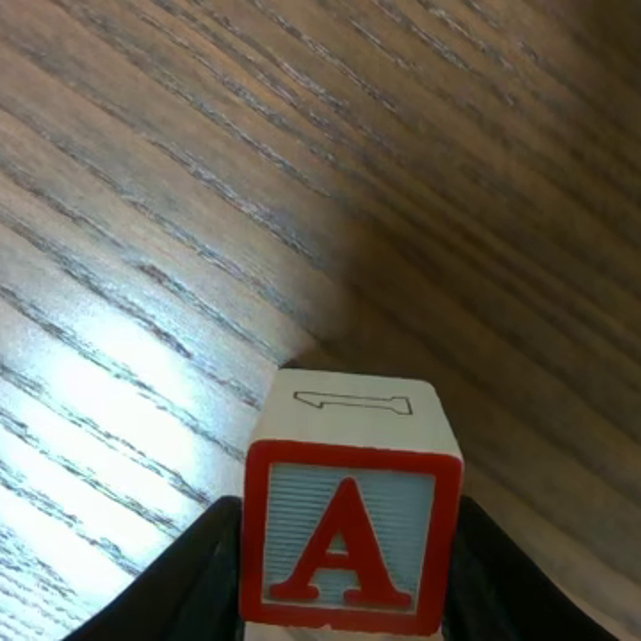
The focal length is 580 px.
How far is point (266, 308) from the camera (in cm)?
10.5
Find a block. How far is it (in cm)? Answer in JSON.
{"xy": [353, 470], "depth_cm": 7.9}
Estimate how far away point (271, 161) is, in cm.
9.9
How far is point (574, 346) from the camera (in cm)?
10.6
